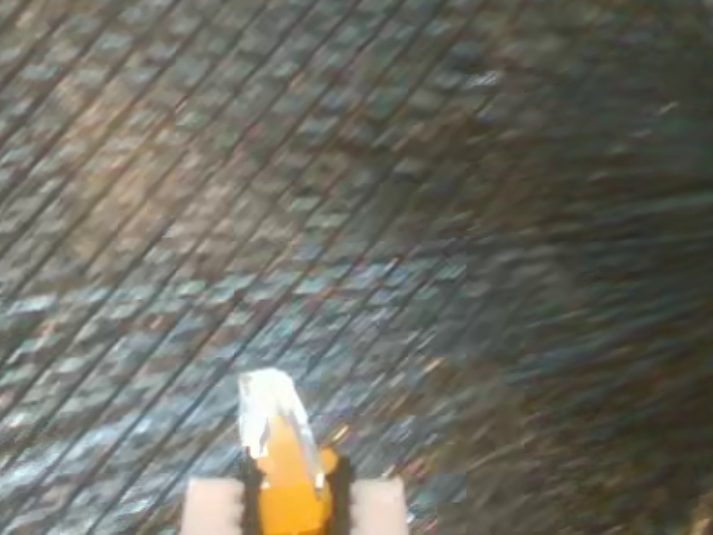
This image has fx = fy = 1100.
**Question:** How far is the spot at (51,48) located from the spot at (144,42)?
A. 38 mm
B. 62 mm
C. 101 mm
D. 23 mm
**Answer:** D

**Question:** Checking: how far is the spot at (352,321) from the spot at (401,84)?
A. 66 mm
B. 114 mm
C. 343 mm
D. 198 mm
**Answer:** A

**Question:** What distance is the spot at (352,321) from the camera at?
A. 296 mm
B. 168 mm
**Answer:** A

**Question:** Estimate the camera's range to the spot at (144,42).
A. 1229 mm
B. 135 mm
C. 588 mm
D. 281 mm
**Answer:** D

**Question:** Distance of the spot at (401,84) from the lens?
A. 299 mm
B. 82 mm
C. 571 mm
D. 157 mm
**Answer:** A

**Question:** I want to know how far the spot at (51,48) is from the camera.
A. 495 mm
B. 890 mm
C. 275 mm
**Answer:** C

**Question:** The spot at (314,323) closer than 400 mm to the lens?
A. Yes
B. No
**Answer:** A

